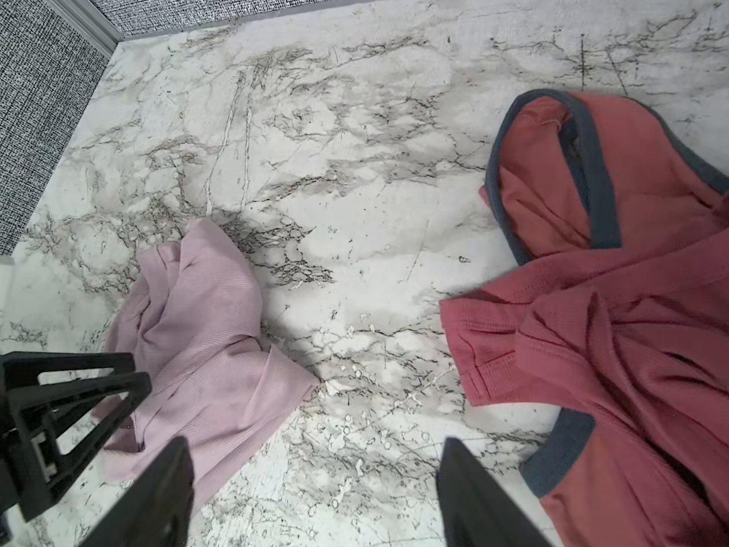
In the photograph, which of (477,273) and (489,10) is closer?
(477,273)

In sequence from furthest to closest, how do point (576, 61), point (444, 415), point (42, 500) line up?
point (576, 61) > point (444, 415) > point (42, 500)

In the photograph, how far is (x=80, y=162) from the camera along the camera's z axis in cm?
54.7

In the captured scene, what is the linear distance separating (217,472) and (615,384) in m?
0.28

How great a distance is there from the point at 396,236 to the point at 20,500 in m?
0.30

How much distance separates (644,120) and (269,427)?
34.3 centimetres

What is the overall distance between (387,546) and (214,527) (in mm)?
146

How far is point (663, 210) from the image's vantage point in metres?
0.27

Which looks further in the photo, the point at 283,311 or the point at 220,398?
the point at 283,311

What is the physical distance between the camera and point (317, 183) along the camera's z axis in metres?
0.39

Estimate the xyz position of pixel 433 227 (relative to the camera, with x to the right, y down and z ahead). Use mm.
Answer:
(56, -38, 337)

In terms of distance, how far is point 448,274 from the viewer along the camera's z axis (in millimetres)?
323

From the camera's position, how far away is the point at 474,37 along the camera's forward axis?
377mm

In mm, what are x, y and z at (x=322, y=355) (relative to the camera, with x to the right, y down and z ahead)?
(-38, 64, 336)

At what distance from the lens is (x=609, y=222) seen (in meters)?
0.28

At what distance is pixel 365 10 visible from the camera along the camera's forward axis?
0.44 metres

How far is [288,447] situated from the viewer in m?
0.32

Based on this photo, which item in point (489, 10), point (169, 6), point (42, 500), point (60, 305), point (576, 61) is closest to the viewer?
point (42, 500)

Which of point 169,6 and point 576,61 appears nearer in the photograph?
point 576,61

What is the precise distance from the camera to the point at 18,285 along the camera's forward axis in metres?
0.51

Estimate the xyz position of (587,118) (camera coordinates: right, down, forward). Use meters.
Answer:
(0.159, -0.106, 0.296)

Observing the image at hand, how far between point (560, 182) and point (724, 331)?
121mm

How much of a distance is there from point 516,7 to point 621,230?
0.23 m
